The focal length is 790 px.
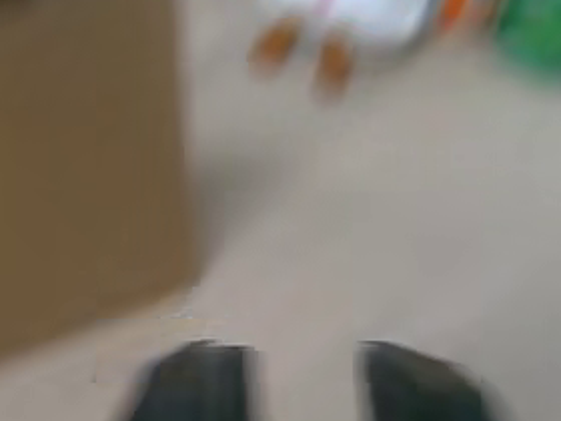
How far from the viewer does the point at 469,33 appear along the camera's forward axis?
42.6cm

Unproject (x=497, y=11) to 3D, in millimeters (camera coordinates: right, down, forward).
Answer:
(109, -99, 420)

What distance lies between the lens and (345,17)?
39.8 centimetres

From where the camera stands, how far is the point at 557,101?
39.0 centimetres

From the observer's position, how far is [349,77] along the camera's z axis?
1.289 feet

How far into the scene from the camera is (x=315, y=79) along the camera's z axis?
1.282ft

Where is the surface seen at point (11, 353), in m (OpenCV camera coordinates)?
(-0.087, 0.046, 0.247)

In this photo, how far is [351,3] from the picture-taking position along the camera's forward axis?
39.7 centimetres

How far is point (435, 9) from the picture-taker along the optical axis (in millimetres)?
423

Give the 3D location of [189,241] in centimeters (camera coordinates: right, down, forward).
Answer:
(-3.1, 1.1, 26.3)

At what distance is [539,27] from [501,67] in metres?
0.025

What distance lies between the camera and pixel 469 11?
42.7cm

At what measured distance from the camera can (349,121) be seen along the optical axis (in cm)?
36.7
